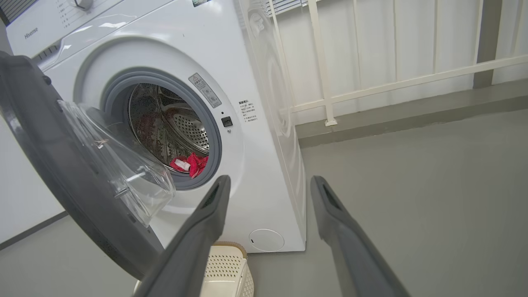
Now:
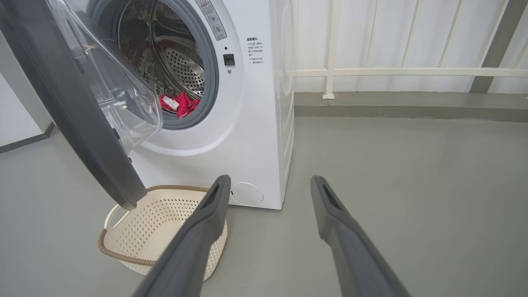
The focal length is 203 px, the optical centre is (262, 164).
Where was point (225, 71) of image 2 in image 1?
[225, 132]
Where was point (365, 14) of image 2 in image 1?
[348, 43]
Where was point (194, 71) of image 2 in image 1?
[200, 128]
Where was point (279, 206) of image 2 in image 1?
[302, 247]
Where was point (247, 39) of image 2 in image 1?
[239, 103]
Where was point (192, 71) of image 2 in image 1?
[199, 129]
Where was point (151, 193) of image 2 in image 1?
hidden
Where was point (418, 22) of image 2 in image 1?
[401, 38]
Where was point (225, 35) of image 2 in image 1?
[220, 103]
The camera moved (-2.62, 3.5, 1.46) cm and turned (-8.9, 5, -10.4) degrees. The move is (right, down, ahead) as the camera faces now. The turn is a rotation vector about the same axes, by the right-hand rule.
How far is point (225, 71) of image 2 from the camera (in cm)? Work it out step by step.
Match in image 1: (225, 132)
Lens distortion: small
With the camera's turn undone = (225, 132) rotated by (8.9, -5, 10.4) degrees = (214, 89)
Disparity in y = 89 − 71 = 18 px
Pixels from centre = 89 − 164 = -75 px
Depth = (focal length × move down − pixels from centre × move ahead) ÷ disparity = (203 × 3.5 − (-75) × 1.46) ÷ 18 = (710.5 − (-109.5)) ÷ 18 = 820 ÷ 18 = 45.6 cm
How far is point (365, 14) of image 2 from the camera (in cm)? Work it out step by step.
Match in image 1: (348, 43)
Lens distortion: too large to triangulate
Depth by eye ≈ 107.2 cm
